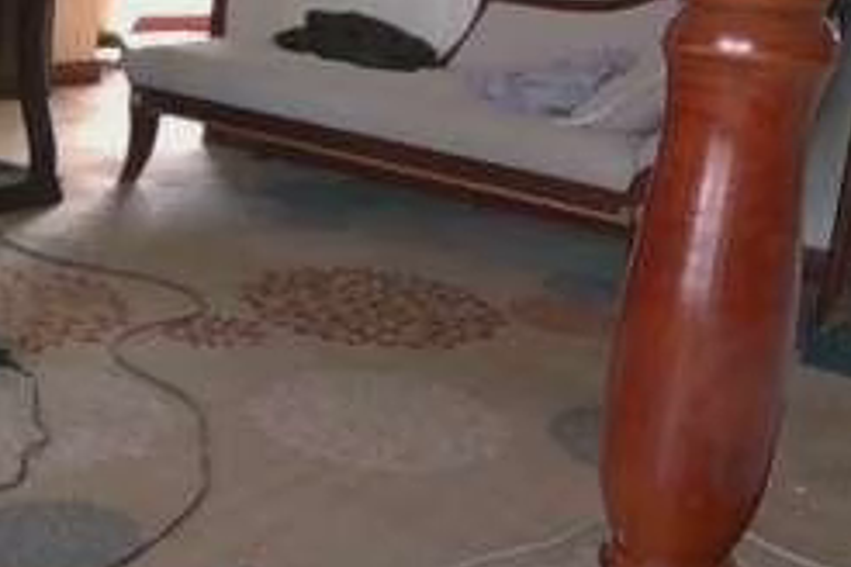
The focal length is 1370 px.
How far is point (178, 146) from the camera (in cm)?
427.3
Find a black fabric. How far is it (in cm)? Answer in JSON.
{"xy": [354, 39], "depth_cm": 396.4}
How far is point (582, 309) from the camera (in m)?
3.147
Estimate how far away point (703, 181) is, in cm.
69.4
